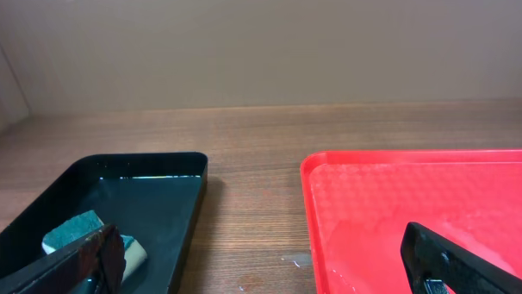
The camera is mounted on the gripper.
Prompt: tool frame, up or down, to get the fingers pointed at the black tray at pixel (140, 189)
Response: down

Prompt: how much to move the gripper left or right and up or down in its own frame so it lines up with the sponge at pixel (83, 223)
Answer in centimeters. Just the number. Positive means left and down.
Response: [18.7, 13.4]

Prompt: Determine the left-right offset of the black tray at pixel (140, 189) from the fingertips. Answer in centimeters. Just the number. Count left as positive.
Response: 16.7

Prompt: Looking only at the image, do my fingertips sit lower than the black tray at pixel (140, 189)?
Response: yes

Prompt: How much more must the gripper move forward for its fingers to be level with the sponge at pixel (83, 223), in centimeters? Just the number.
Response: 15.0

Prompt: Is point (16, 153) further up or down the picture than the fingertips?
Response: up

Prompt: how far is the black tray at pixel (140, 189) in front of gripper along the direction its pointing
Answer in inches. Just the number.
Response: 9.5

